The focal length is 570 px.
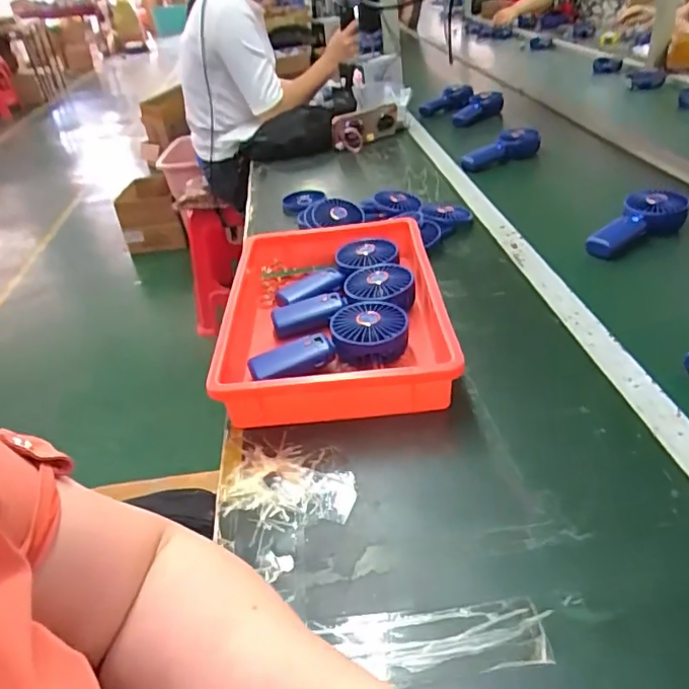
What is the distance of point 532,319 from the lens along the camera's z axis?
0.707 m

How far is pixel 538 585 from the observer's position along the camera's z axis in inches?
15.88

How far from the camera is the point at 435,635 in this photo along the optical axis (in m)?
0.384

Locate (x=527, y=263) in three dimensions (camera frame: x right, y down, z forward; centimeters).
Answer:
(26.6, -11.7, 82.2)

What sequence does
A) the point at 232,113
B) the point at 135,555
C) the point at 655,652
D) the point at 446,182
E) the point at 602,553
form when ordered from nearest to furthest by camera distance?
the point at 135,555 → the point at 655,652 → the point at 602,553 → the point at 446,182 → the point at 232,113

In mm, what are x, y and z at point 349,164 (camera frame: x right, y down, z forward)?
(11, -431, 1356)

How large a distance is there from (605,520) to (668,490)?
6.3 centimetres

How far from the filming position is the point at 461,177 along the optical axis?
3.953 ft

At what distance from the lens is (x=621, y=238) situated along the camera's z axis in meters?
0.835

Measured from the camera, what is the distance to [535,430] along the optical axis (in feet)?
1.742

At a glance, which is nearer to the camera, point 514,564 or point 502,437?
point 514,564

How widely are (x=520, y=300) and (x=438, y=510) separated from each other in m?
0.373

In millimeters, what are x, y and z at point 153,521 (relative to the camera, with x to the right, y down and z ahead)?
(-116, 107, 344)

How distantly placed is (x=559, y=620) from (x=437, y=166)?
3.403 feet

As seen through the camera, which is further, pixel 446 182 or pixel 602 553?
pixel 446 182

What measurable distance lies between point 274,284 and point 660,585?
23.63 inches

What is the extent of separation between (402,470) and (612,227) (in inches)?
21.87

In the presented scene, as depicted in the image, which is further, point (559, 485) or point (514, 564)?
point (559, 485)

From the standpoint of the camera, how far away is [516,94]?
157.4 centimetres

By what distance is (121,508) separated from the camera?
337 millimetres

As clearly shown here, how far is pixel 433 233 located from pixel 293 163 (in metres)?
0.583

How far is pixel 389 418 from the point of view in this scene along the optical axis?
57.0cm

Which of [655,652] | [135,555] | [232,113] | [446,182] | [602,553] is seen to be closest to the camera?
[135,555]
